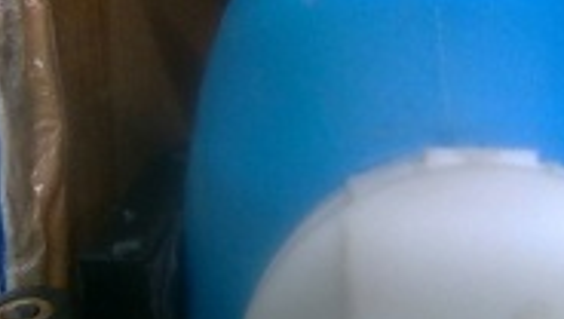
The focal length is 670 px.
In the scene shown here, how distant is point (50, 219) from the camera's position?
0.072 metres

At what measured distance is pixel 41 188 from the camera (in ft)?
0.230

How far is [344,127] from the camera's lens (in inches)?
2.64

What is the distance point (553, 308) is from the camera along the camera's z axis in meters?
0.054

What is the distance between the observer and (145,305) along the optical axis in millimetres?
71

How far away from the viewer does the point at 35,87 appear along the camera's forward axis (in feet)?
0.222

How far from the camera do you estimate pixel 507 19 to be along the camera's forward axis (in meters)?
0.068

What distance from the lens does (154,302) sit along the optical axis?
0.235ft

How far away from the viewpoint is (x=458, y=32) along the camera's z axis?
6.8cm
